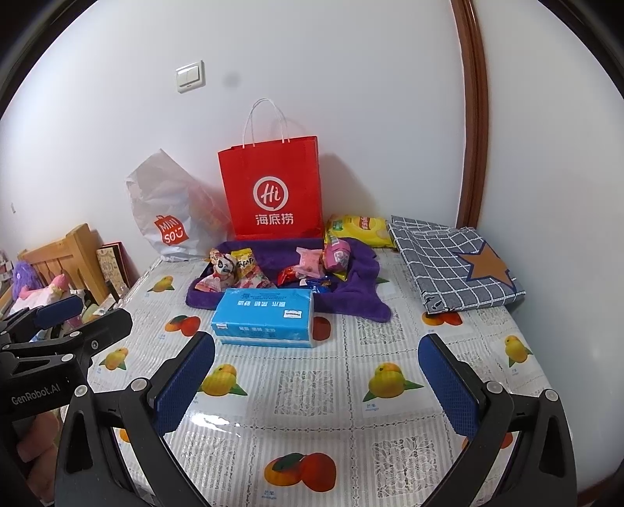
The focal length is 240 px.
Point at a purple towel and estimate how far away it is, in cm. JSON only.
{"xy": [359, 300], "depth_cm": 40.1}
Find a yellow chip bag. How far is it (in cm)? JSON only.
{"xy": [361, 228], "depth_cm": 60.2}
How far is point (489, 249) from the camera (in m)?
0.503
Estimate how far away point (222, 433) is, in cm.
23.8
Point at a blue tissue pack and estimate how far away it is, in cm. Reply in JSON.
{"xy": [265, 322], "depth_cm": 33.6}
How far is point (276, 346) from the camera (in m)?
0.362
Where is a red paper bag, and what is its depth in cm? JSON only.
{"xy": [273, 191], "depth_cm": 52.6}
